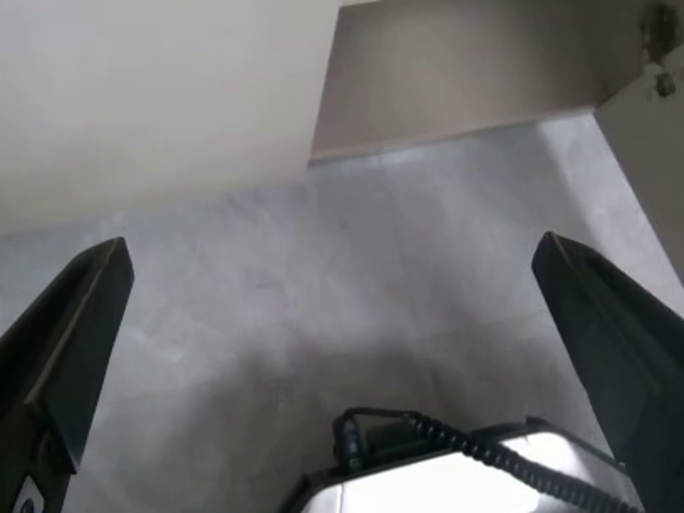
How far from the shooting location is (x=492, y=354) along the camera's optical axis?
73.5cm

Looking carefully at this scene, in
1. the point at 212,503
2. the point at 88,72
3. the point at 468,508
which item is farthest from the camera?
the point at 212,503

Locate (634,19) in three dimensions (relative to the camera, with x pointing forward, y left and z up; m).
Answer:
(0.609, -0.306, 0.249)

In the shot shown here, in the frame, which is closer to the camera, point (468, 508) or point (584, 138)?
point (468, 508)

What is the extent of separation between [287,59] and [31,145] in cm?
21.0

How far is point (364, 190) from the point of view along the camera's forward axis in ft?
2.465

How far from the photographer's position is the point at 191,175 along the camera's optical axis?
556mm

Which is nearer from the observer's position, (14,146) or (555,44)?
(14,146)

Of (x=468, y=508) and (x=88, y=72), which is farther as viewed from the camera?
(x=468, y=508)

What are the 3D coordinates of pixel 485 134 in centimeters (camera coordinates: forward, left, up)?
(79.2, -19.9, 17.0)

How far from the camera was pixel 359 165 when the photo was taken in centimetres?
75.4

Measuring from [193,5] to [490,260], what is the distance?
553 mm

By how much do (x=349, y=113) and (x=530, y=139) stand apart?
0.304 m

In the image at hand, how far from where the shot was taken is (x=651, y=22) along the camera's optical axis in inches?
23.22

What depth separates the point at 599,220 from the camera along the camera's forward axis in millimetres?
788

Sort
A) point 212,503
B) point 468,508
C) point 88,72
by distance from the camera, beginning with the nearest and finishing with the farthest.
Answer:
point 88,72, point 468,508, point 212,503

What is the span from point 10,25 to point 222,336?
1.536ft

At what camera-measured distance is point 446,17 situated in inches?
26.09

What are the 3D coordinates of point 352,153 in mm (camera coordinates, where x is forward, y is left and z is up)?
(650, -11, 120)

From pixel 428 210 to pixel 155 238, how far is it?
0.367 meters

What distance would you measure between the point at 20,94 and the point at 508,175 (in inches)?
24.51

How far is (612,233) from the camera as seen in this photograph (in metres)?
0.787

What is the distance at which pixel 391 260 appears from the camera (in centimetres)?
74.0
